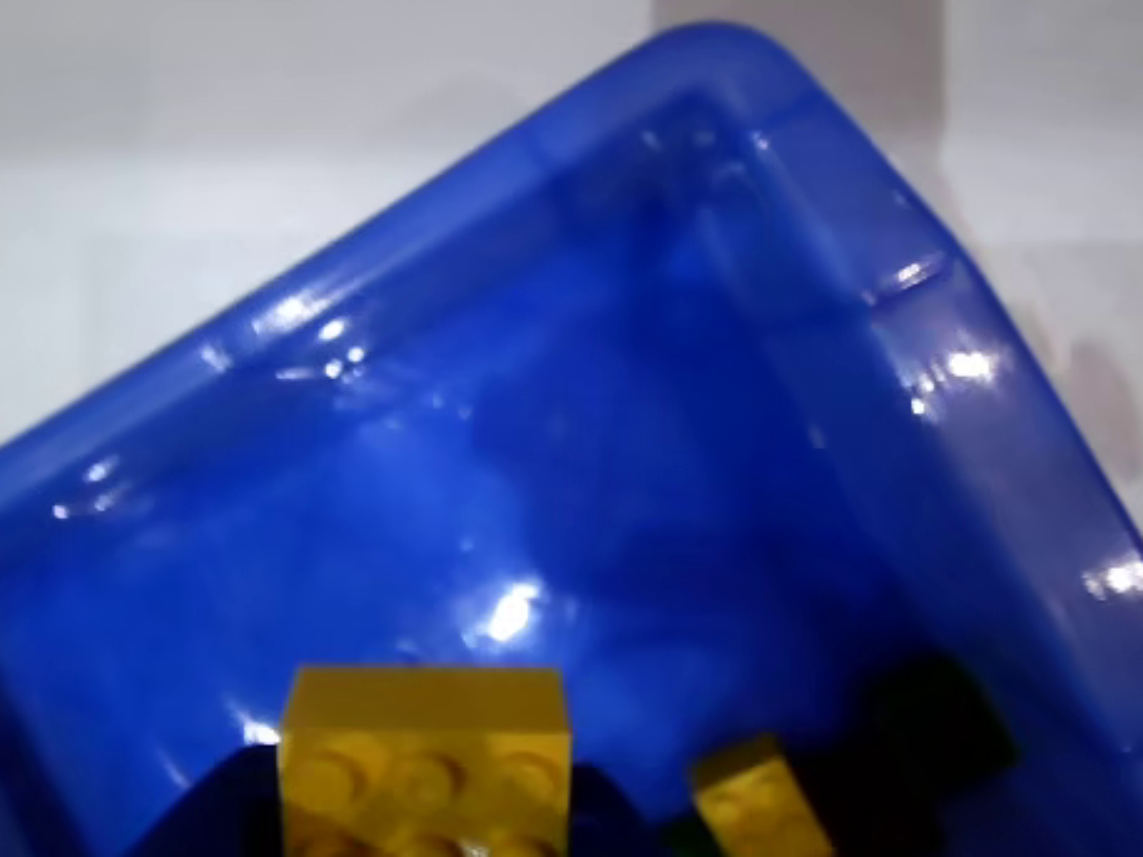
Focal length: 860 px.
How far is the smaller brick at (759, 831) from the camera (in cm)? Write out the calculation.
True span ≈ 1.8 cm
Endpoints: (722, 852), (809, 803)
Span in pixels = √((809 − 722)² + (852 − 803)²) = 100 px
Distance from the camera = focal length × true span / span in pixels = 860 × 1.8 / 100 = 15.5 cm
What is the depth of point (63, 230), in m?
0.185
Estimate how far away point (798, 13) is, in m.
0.159
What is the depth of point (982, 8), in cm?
15.4
